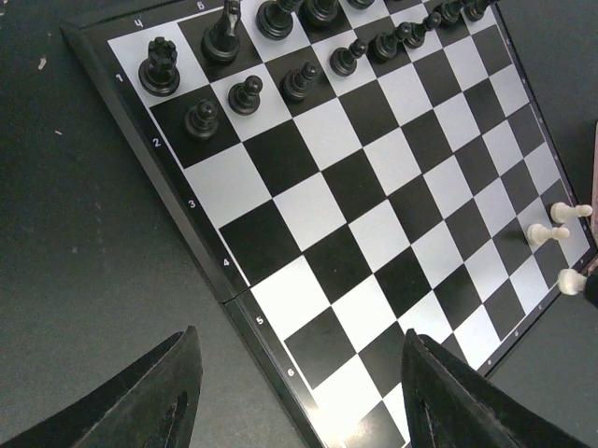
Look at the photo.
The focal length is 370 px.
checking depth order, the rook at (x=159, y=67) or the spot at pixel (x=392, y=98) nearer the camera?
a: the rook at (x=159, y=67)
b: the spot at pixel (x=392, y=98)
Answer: a
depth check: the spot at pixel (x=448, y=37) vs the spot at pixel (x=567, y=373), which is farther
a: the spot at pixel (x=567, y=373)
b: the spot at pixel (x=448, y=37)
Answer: a
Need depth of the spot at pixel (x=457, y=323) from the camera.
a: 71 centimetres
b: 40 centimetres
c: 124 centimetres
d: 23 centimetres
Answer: d
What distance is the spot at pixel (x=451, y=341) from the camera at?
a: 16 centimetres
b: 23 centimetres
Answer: b
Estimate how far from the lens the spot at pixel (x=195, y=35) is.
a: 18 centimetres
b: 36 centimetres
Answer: a
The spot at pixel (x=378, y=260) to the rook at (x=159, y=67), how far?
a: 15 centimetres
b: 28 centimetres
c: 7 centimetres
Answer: a
